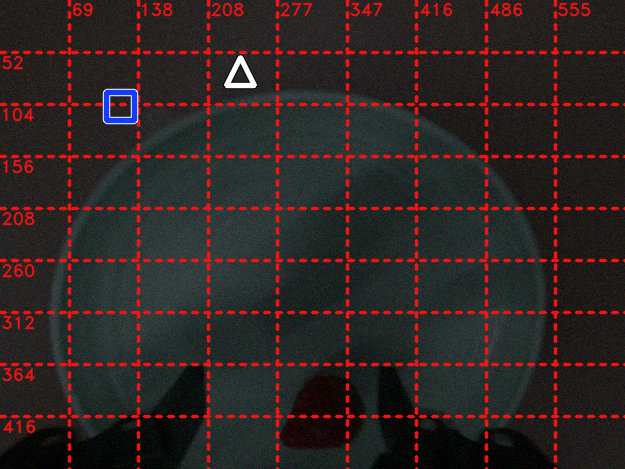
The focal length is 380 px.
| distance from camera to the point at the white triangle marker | 146 mm |
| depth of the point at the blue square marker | 146 mm |
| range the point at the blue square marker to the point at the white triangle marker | 49 mm |
